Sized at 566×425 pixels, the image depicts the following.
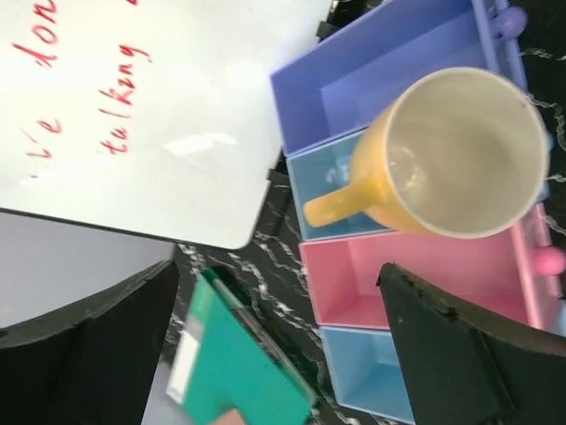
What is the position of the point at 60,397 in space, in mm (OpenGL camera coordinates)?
(-43, -36, -70)

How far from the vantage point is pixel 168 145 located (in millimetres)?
366

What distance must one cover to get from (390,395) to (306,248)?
0.136 m

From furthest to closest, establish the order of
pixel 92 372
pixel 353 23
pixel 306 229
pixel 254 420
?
pixel 254 420 → pixel 306 229 → pixel 353 23 → pixel 92 372

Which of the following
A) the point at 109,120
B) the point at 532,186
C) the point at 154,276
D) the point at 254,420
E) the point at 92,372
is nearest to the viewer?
the point at 92,372

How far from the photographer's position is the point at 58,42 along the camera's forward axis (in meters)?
0.306

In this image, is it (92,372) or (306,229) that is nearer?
(92,372)

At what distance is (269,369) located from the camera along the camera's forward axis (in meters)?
0.461

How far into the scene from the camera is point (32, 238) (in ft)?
1.443

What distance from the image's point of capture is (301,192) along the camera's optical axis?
0.314 metres

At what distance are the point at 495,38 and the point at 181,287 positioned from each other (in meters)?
0.551

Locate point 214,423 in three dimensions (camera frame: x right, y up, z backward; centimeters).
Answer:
(-9.8, -30.3, -51.8)

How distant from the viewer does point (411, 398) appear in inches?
4.41

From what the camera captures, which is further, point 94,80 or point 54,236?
point 54,236

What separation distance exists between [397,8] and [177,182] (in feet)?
0.847

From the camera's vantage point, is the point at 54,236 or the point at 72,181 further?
the point at 54,236

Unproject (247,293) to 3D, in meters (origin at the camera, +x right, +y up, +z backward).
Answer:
(-0.048, -0.111, -0.499)

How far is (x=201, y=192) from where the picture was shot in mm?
398

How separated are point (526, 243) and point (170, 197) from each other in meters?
0.323

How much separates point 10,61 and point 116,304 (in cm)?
32.1

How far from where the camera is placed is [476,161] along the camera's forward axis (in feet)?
0.702

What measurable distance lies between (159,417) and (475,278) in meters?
0.613

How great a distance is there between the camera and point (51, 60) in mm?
312
